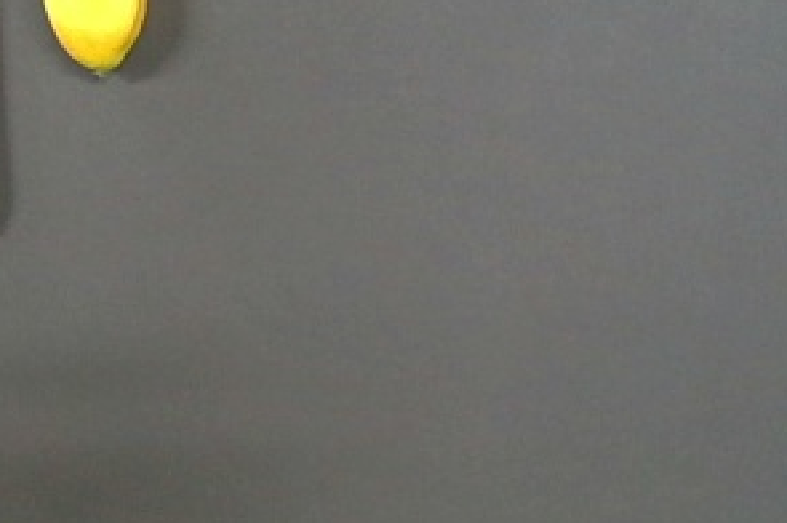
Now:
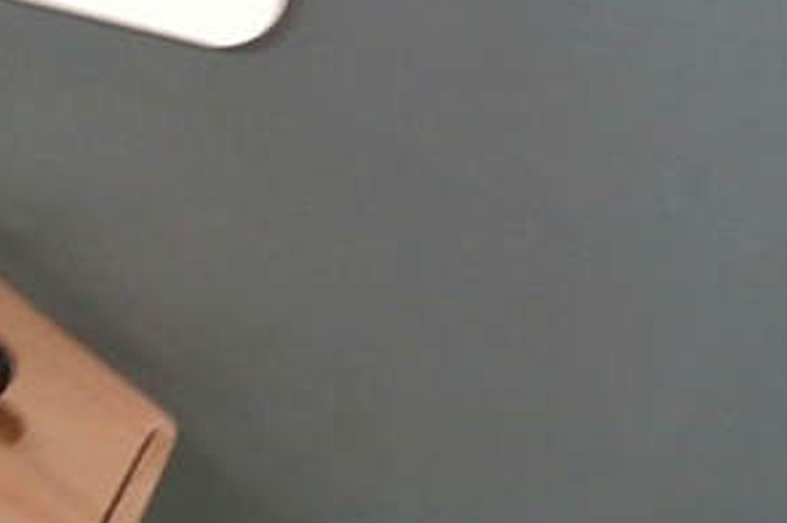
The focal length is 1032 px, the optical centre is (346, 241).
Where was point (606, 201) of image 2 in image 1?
[354, 296]
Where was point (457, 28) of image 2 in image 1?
[161, 174]
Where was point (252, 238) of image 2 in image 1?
[34, 419]
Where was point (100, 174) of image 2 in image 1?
out of view
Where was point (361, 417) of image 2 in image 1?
out of view
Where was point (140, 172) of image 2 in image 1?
out of view
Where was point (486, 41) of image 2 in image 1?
[192, 179]
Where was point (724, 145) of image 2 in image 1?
[447, 214]
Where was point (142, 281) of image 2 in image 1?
out of view
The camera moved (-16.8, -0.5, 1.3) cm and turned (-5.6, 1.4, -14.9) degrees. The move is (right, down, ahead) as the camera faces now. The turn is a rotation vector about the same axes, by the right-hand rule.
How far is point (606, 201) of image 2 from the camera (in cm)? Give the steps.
In image 1: (354, 296)
Lens distortion: small
Without the rotation = (354, 296) rotated by (5.6, -1.4, 14.9) degrees = (328, 193)
Shift in x = 328 - 606 = -278 px
Pixels from centre = 328 - 346 = -18 px
Depth = (focal length * move right - pixels from centre * move ahead) / shift = (1032 * (-16.8) - (-18) * 1.3) / (-278) = (-17337.6 - (-23.4)) / (-278) = -17314.2 / (-278) = 62.3 cm
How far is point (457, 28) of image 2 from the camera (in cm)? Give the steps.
In image 1: (161, 174)
Lens distortion: small
Without the rotation = (161, 174) rotated by (5.6, -1.4, 14.9) degrees = (170, 23)
Shift in x = 170 - 457 = -287 px
Pixels from centre = 170 - 346 = -176 px
Depth = (focal length * move right - pixels from centre * move ahead) / shift = (1032 * (-16.8) - (-176) * 1.3) / (-287) = (-17337.6 - (-228.8)) / (-287) = -17108.8 / (-287) = 59.6 cm
